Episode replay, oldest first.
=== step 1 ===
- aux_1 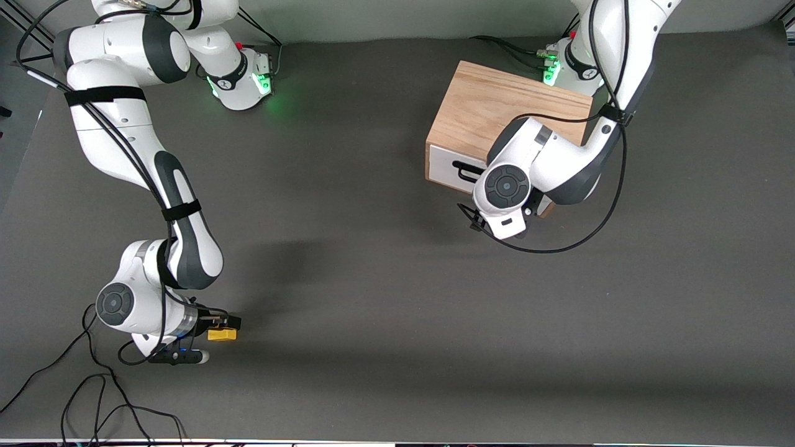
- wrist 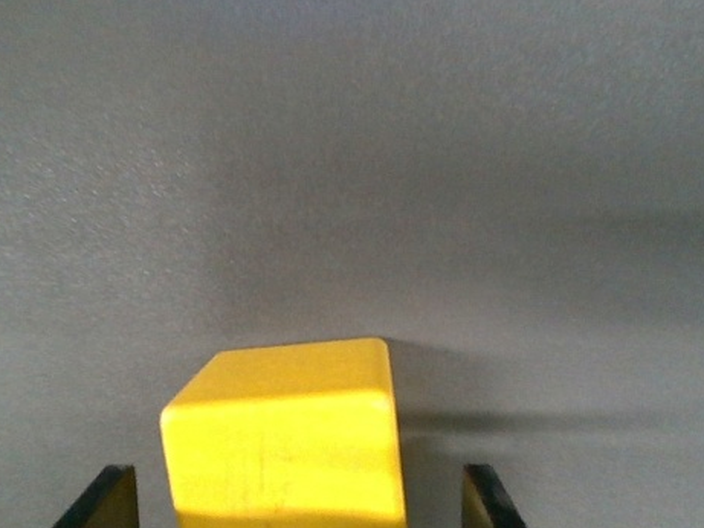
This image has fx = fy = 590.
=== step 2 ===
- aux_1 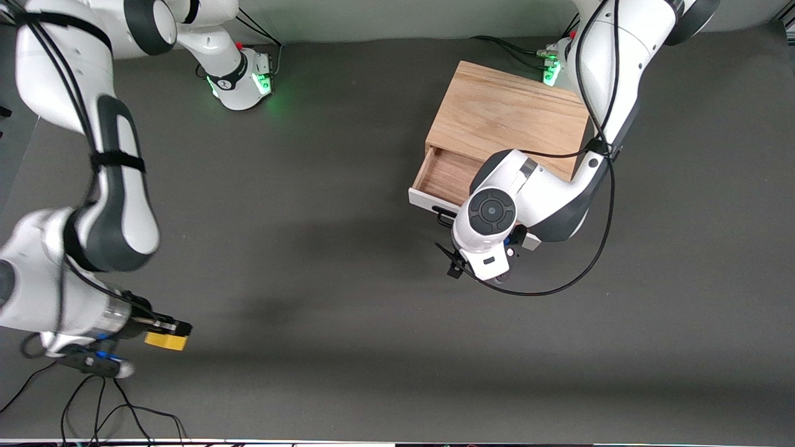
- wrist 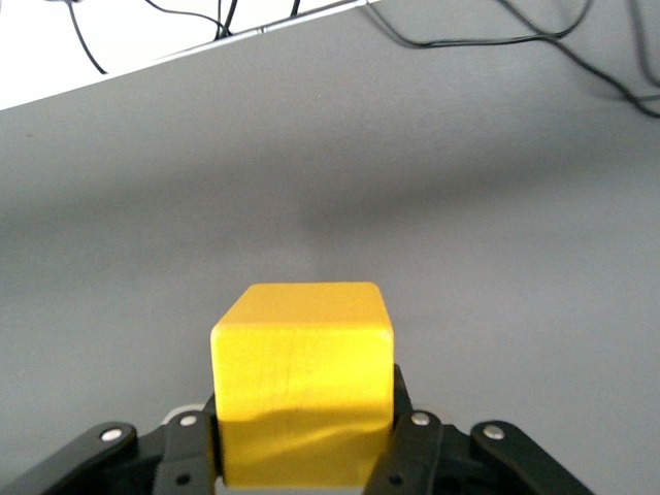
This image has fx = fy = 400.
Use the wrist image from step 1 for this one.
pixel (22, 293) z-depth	17 cm
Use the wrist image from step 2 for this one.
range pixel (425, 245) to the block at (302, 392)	28 cm
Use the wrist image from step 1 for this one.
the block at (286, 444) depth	12 cm
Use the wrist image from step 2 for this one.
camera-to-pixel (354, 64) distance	36 cm
